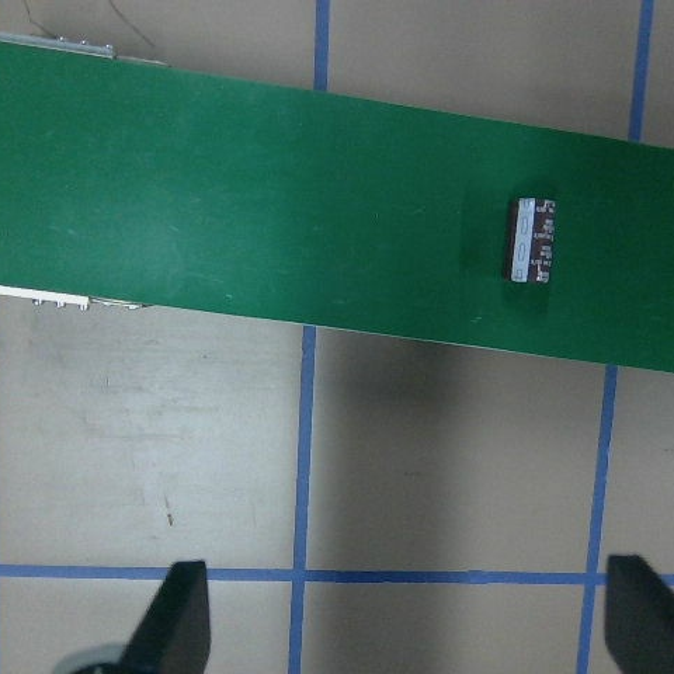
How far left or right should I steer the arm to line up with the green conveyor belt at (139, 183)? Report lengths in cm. Around 15 centimetres left.
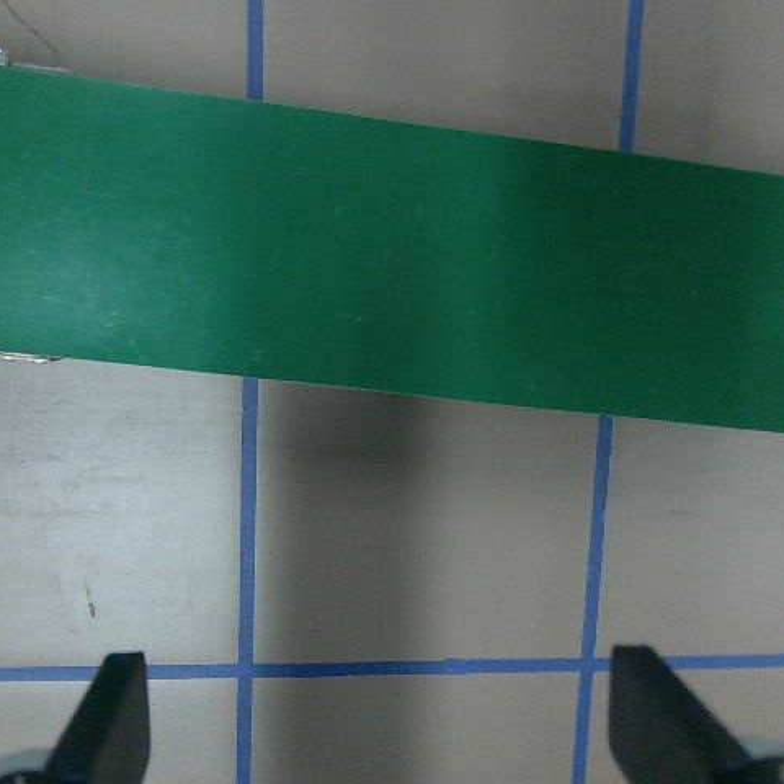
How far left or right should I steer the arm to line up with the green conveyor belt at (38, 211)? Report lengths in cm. Around 16 centimetres left.
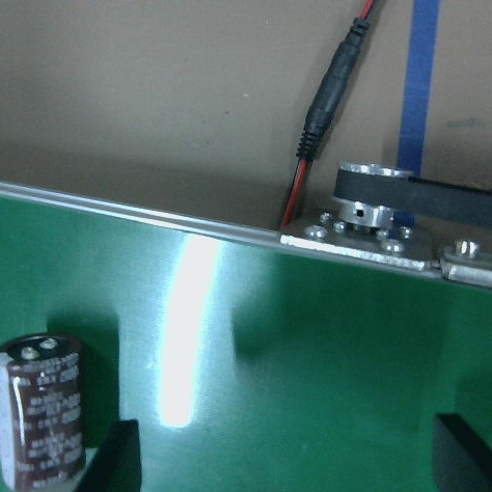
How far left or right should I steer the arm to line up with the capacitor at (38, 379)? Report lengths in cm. Around 8 centimetres left.
